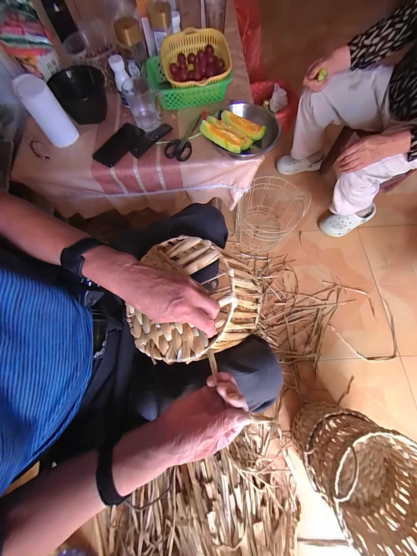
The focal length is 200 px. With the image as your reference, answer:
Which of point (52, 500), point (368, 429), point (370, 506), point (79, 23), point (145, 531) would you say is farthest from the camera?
point (79, 23)

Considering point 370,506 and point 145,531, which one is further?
point 145,531

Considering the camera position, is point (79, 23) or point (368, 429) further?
point (79, 23)

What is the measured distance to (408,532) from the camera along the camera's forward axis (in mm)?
462

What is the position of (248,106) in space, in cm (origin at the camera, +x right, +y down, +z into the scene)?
(11.9, -50.7, 57.8)

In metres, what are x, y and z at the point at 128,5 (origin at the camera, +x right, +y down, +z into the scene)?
(-0.266, -0.899, 0.646)

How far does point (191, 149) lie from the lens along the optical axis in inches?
22.34

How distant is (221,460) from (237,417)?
579mm

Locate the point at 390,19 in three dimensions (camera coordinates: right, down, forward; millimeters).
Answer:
(538, -765, 579)

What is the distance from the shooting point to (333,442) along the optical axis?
1.668 feet

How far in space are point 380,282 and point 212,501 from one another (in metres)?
1.051

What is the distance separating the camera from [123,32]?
0.532 meters

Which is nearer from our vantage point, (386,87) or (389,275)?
(386,87)

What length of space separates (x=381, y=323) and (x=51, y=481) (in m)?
1.091

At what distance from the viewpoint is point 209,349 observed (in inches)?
12.39

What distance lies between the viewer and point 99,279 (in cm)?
27.8

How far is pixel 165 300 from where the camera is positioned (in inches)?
10.48

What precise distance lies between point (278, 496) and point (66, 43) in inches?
66.04

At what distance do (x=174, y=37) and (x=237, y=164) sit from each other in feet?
1.438

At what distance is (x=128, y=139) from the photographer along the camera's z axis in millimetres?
590

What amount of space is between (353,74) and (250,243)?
65.3 cm

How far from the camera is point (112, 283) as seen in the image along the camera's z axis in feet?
0.888

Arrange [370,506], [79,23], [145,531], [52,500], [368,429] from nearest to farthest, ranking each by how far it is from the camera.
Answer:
[52,500] → [368,429] → [370,506] → [145,531] → [79,23]
